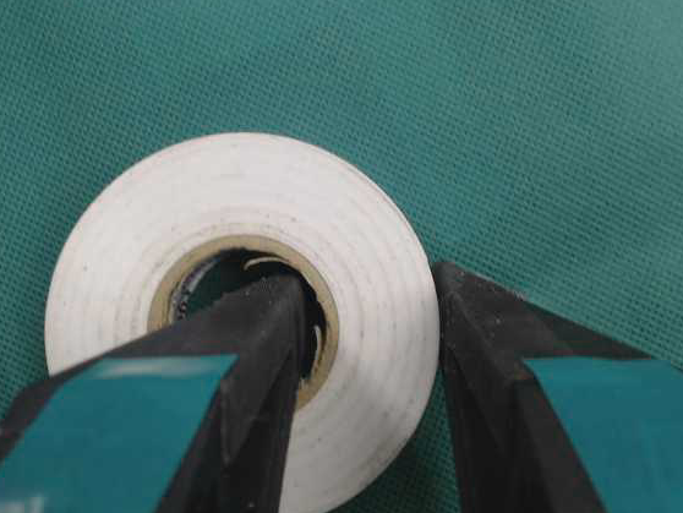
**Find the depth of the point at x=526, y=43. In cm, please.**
16.0

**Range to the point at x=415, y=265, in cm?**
13.8

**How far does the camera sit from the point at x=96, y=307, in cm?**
13.7

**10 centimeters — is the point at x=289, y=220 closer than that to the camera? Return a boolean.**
false

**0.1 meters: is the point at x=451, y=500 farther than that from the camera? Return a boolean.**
true

